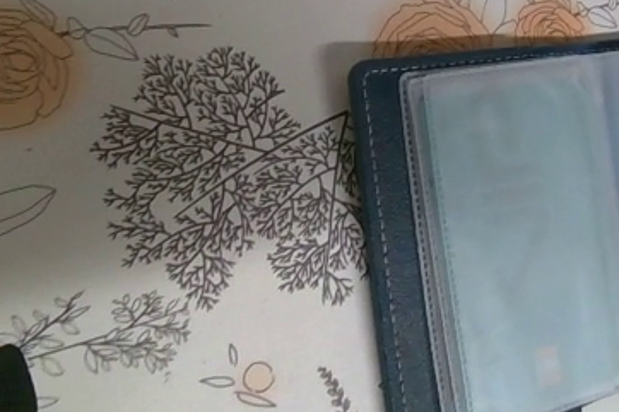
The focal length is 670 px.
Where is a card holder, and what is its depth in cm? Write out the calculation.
Location: (577, 206)
Opposite edges: (577, 45), (615, 390)
Size in the image = √((615 − 577)² + (390 − 45)²) = 347 px
True size ≈ 9.8 cm
Distance = focal length × true size / size in the image = 670 × 9.8 / 347 = 18.9 cm
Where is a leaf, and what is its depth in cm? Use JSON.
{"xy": [5, 211], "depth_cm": 13.9}
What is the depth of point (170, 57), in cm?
15.5
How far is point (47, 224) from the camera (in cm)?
14.2
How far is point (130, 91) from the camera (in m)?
0.151
